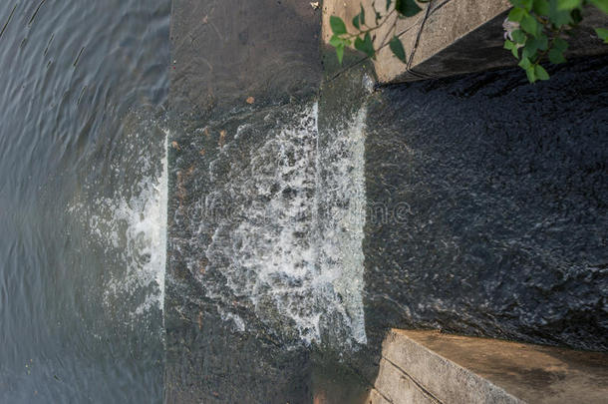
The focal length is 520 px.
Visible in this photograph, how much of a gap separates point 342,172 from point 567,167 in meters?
1.50

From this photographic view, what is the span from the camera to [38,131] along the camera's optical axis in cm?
719

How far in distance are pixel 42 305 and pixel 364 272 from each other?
5.12 metres

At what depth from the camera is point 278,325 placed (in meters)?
4.16

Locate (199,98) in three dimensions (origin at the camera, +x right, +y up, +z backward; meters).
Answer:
(-0.94, 0.94, -4.73)

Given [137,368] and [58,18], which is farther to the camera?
[58,18]

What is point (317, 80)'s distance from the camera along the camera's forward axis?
406 cm

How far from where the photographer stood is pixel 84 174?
6.27m

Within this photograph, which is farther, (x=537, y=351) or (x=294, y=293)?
(x=294, y=293)

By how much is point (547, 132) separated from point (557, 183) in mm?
277

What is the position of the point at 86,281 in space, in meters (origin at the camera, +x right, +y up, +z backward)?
(-2.55, -0.93, -6.09)

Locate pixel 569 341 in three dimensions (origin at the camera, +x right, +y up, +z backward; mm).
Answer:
(1395, -733, -2736)

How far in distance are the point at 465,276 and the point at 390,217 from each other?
2.00ft

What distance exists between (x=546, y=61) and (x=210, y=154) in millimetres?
2822

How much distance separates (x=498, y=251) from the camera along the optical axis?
2922mm

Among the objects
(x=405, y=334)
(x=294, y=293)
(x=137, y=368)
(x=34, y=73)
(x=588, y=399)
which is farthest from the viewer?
(x=34, y=73)

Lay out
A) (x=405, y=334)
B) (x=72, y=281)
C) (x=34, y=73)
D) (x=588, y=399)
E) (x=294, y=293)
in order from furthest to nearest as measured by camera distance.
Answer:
1. (x=34, y=73)
2. (x=72, y=281)
3. (x=294, y=293)
4. (x=405, y=334)
5. (x=588, y=399)

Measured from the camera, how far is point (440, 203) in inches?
122

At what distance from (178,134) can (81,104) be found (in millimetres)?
2319

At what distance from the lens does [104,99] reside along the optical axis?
6137 millimetres

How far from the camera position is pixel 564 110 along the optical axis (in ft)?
8.97

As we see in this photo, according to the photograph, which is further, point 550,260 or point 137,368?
point 137,368

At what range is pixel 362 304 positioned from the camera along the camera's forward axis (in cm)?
356
